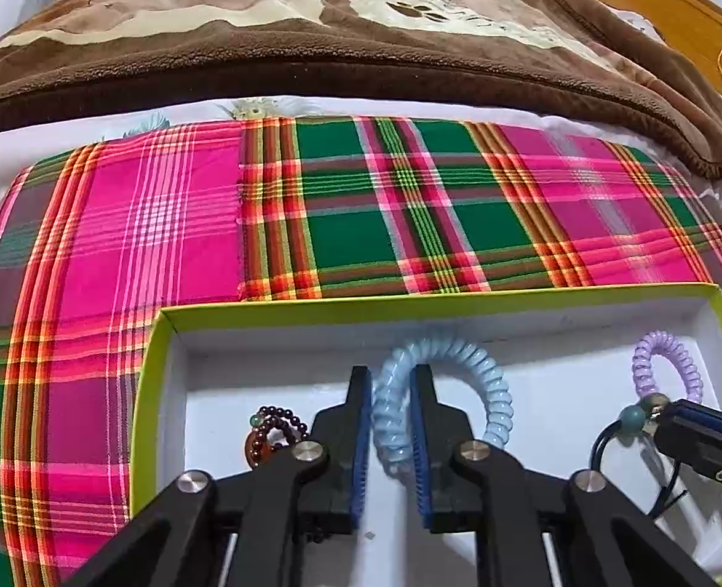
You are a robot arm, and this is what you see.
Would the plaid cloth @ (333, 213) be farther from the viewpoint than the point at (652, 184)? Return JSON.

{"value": false}

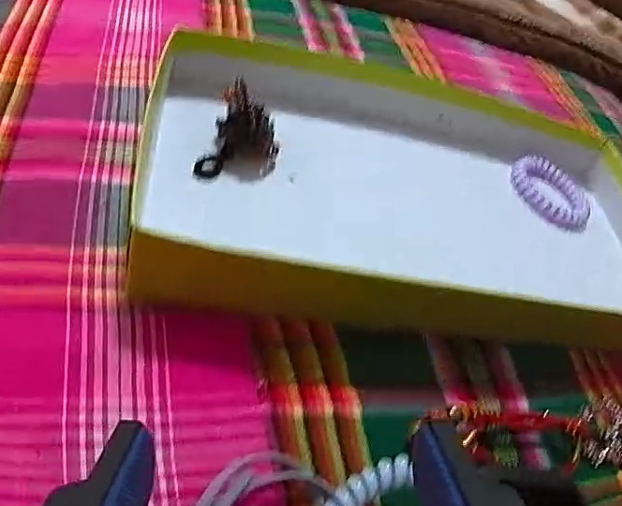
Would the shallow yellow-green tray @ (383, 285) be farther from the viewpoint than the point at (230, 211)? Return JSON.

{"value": false}

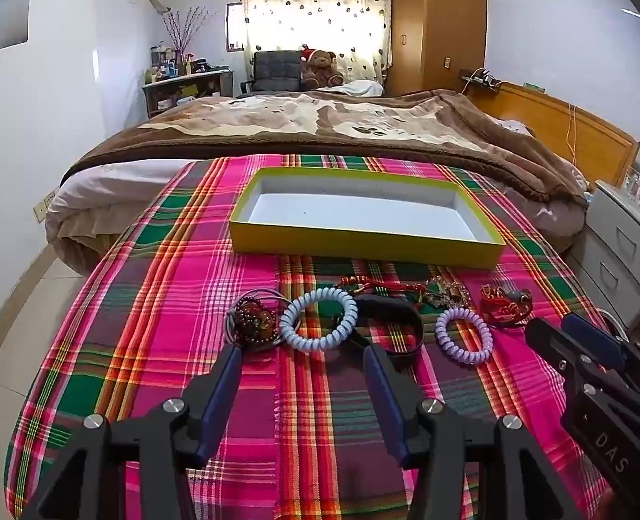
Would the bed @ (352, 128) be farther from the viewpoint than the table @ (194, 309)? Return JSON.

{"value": true}

